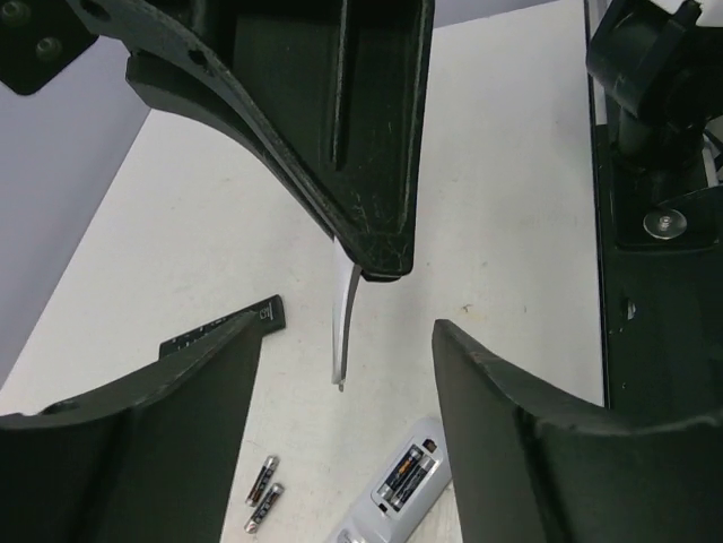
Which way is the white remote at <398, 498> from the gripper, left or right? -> Right.
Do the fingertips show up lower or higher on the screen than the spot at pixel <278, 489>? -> Higher.
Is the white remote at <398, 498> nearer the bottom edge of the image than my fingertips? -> Yes.
